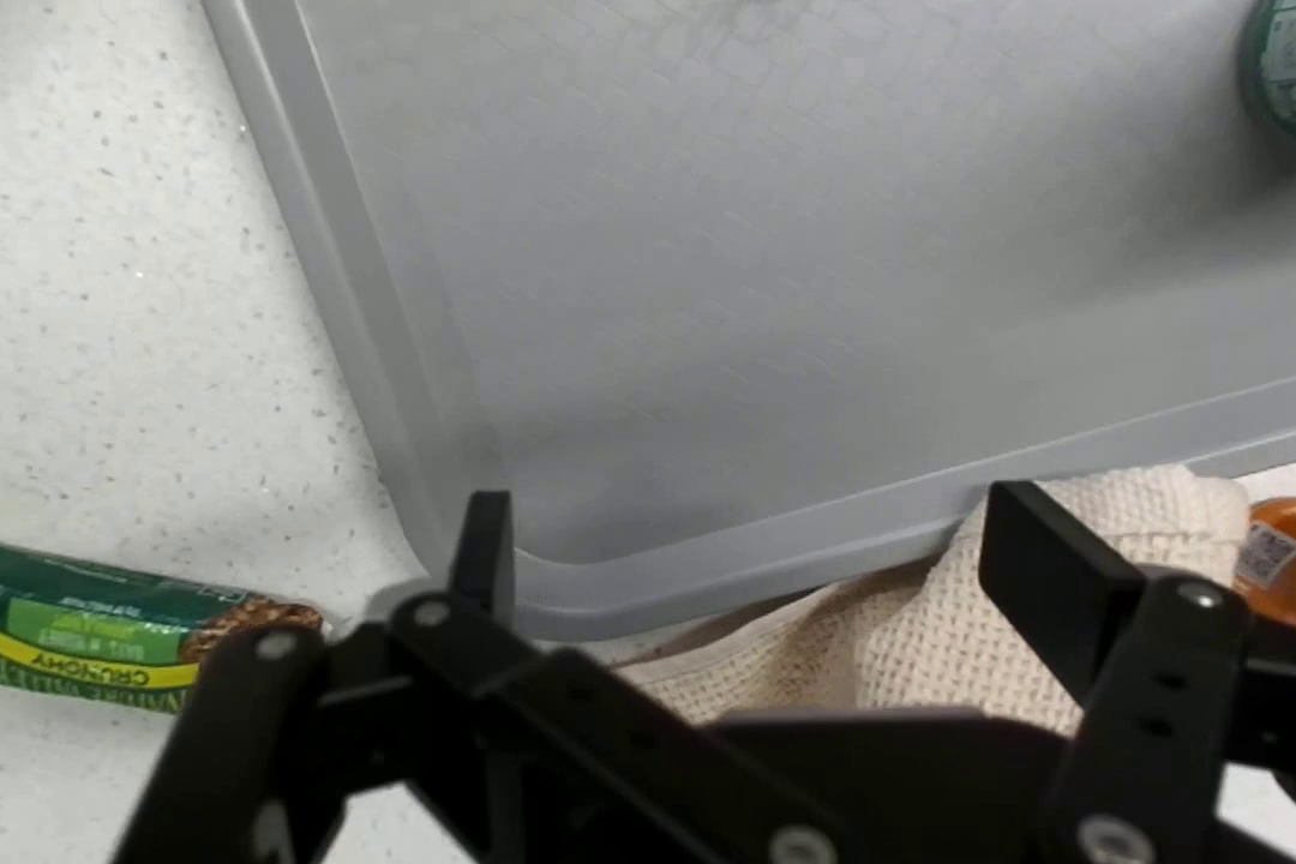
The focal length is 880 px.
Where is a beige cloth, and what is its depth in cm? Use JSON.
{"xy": [898, 637], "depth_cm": 25.0}
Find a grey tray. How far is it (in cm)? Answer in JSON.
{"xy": [775, 265], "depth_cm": 26.5}
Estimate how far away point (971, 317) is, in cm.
26.9
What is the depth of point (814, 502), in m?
0.286
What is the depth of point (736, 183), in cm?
25.8
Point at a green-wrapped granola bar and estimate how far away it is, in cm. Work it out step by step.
Location: (51, 625)
Edges: (101, 700), (126, 570)
Size in the image = √((126 - 101)² + (700 - 570)²) = 132 px
Actual size ≈ 4.1 cm
Depth = focal length · actual size / size in the image = 880 · 4.1 / 132 = 27.3 cm
